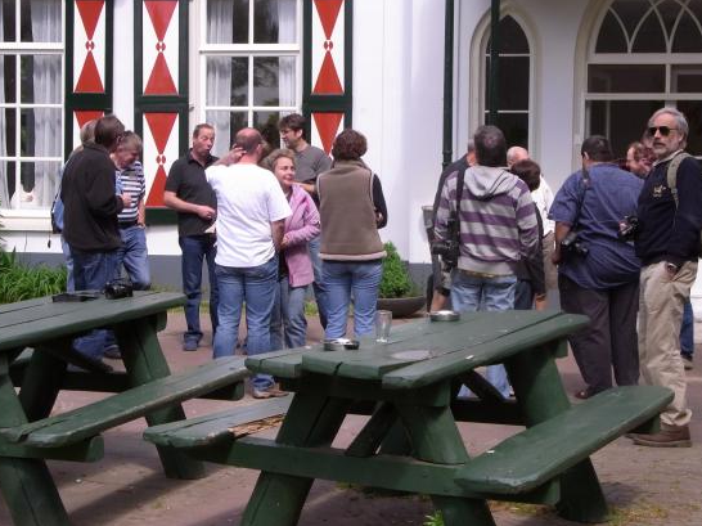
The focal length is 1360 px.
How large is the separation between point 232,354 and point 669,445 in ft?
8.55

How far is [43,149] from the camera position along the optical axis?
13.4m

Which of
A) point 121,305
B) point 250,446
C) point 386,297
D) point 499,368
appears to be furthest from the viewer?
point 386,297

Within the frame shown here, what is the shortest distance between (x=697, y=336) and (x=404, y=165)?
129 inches

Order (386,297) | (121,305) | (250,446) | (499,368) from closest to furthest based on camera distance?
(250,446) → (121,305) → (499,368) → (386,297)

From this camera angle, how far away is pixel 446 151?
11641 millimetres

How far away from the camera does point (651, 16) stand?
40.1ft

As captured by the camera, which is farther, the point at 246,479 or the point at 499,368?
the point at 499,368

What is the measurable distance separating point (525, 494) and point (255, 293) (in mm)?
3570

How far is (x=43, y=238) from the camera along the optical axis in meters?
13.1

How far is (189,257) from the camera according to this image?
983 cm

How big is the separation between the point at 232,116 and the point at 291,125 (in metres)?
3.10

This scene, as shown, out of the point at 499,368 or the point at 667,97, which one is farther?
the point at 667,97

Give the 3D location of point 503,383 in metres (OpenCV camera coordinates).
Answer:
(0.84, 0.67, 7.53)

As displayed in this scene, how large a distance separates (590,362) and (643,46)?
562 centimetres

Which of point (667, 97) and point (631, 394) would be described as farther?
point (667, 97)

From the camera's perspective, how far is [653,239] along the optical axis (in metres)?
6.63

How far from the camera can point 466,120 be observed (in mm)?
12372

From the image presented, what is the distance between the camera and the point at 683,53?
1213cm

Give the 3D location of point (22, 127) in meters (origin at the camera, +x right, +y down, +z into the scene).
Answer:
(-3.22, -1.33, 13.40)

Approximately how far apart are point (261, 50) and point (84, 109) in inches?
70.2

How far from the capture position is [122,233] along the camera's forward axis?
373 inches

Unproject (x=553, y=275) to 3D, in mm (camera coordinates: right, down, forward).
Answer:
(1248, 79, 8370)
